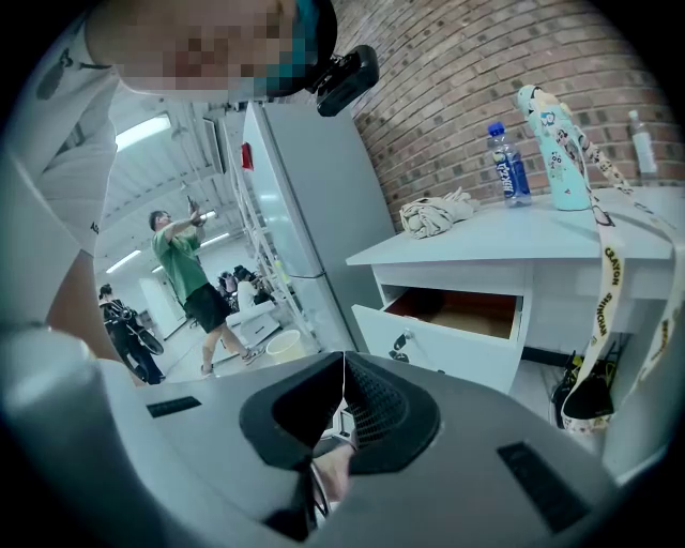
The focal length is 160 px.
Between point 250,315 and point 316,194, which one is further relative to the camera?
point 250,315

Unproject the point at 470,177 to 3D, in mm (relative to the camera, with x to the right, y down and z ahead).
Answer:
(500, -372, 496)

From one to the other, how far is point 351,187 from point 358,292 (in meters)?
0.483

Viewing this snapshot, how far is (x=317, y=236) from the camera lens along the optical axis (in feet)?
2.015

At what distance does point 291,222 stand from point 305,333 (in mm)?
929

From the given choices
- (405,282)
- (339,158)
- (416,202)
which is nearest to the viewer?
(416,202)

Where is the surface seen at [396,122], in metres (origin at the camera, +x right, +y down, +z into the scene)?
(0.252, -0.720, 0.605)

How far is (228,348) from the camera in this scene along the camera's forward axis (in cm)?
131.0

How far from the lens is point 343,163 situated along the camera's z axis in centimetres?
67.2

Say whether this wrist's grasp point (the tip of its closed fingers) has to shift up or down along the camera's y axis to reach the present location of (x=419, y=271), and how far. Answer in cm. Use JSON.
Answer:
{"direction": "up", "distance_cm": 5.2}

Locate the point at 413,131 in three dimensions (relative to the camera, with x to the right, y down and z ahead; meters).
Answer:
(0.315, -0.637, 0.571)

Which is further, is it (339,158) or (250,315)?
(250,315)

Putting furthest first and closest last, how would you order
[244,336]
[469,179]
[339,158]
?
[244,336] → [339,158] → [469,179]

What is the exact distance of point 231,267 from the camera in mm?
4320

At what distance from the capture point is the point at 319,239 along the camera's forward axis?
61.9 centimetres

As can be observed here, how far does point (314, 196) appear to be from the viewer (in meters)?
0.600

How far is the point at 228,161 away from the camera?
188.1cm

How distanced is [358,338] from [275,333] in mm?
1264

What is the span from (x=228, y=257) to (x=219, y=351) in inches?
153.54

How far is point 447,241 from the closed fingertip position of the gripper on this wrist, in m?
0.225

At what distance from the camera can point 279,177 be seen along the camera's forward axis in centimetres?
52.1

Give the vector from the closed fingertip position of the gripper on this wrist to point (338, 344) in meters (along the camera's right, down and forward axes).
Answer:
(-0.023, 0.319, 0.671)

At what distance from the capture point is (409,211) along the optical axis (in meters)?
0.294

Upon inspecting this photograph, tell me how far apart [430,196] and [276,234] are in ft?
2.615

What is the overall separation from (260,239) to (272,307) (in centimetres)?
115.6

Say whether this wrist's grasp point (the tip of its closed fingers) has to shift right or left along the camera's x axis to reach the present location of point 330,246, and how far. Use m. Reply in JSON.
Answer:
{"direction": "left", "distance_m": 0.051}

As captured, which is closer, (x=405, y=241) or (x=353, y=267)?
(x=405, y=241)
